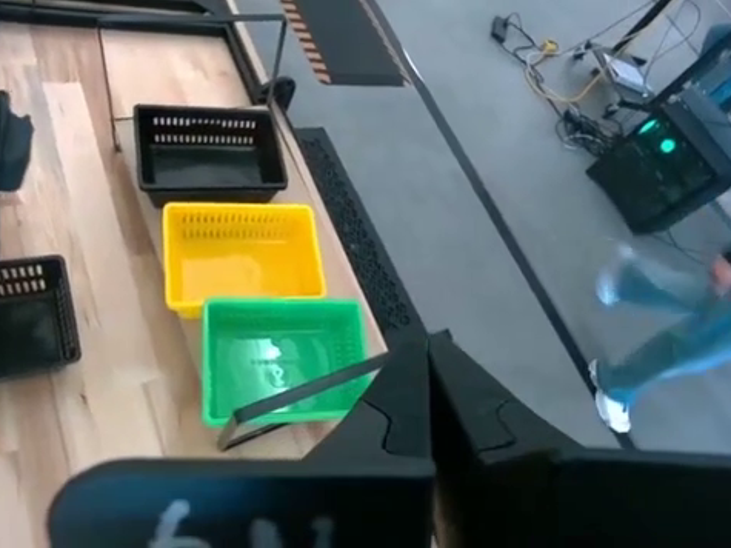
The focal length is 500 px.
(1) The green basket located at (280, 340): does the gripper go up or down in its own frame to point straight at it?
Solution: down
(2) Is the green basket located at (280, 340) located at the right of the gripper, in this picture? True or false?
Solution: false
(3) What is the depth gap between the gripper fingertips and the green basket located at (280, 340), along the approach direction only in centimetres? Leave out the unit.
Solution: 38
